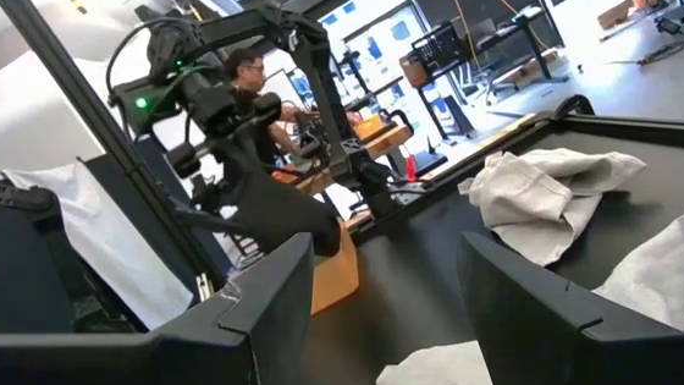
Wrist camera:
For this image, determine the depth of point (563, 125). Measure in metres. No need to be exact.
Maybe 0.70m.
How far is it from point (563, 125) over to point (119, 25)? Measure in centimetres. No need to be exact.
Just about 385cm.
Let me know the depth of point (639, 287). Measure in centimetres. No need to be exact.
I'd estimate 28cm.
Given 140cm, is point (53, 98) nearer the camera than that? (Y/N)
N
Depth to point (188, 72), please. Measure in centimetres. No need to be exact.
58cm or so.
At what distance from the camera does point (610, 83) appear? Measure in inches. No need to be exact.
131in.
